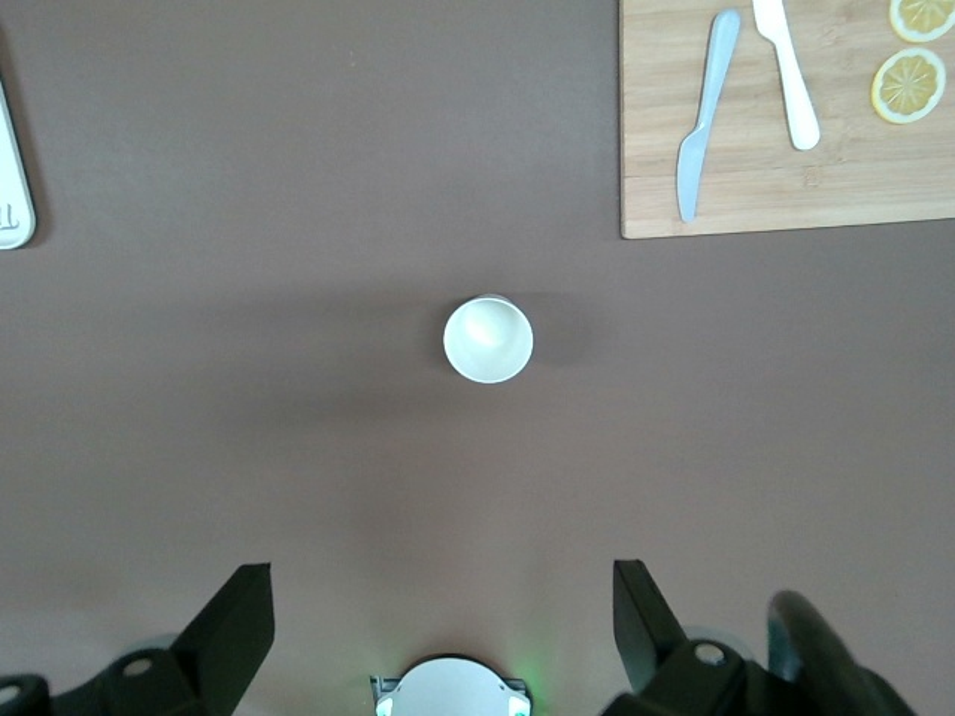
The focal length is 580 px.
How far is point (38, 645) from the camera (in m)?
0.705
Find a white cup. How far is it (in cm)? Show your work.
Position in the image: (488, 336)
Edges: (457, 371), (518, 309)
Size in the image = √((518 − 457)² + (371 − 309)²) = 87 px
True size ≈ 8.3 cm
Distance = focal length × true size / size in the image = 580 × 8.3 / 87 = 55.3 cm
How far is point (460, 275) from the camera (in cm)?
56.3
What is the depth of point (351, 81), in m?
0.519
